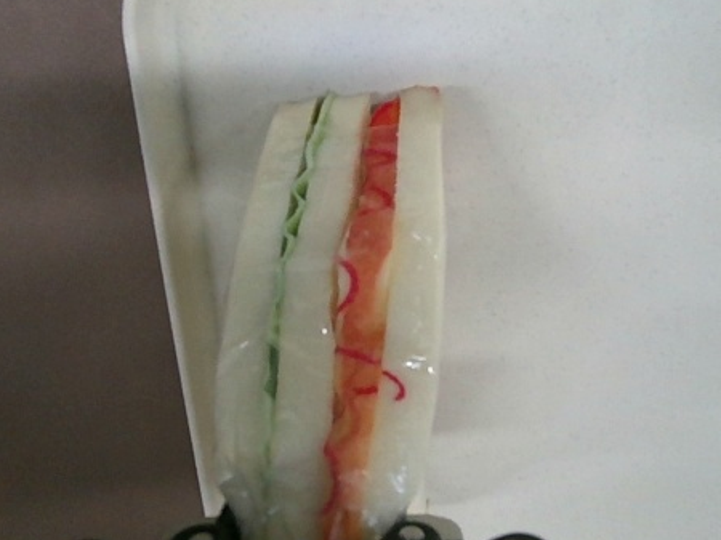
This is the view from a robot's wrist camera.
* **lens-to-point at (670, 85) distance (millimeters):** 178
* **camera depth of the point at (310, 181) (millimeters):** 144
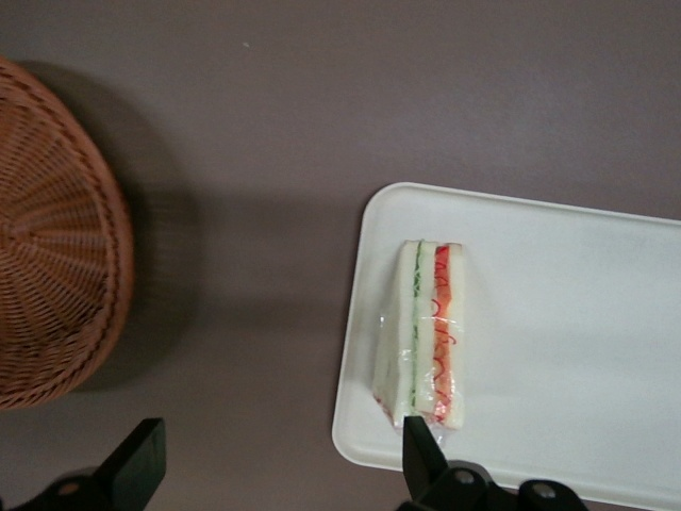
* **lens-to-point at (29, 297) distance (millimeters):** 368
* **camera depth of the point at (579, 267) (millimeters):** 342
